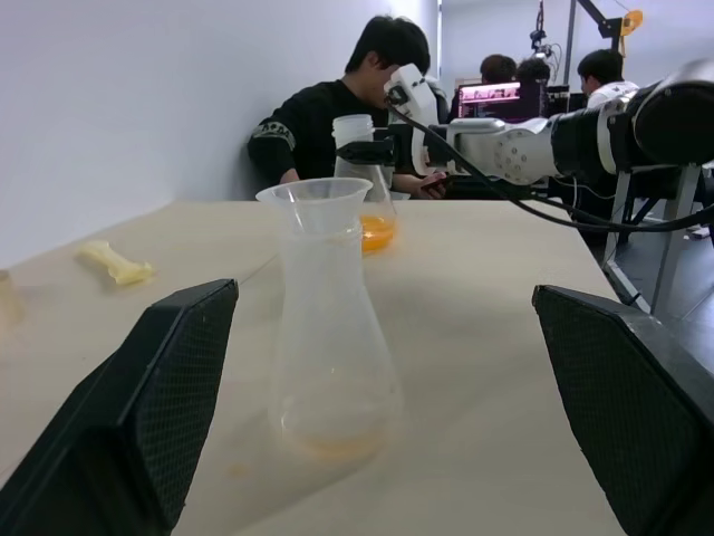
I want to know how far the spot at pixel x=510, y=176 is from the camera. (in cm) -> 41.9cm
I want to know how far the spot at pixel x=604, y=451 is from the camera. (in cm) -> 7.3cm
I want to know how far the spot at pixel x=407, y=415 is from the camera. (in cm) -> 26.6cm
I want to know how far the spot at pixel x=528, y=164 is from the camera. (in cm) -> 40.1cm
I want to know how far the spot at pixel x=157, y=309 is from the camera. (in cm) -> 7.5cm
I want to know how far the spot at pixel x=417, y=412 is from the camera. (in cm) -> 26.9cm
